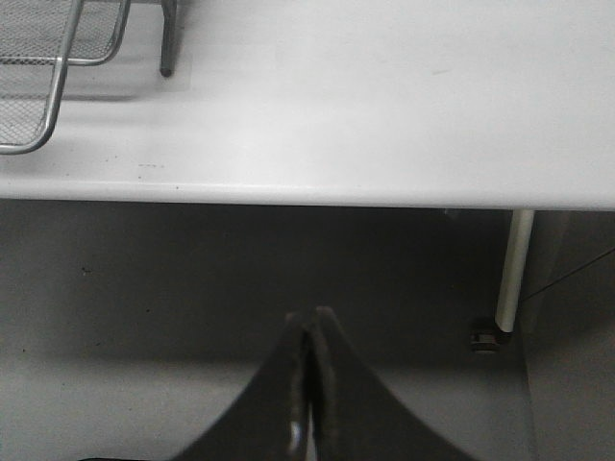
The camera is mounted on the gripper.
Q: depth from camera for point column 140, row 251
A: 117.3 cm
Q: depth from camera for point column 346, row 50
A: 43.3 cm
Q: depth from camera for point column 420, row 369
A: 106.6 cm
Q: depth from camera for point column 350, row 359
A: 8.7 cm
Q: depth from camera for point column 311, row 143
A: 39.6 cm
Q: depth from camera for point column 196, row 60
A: 42.9 cm
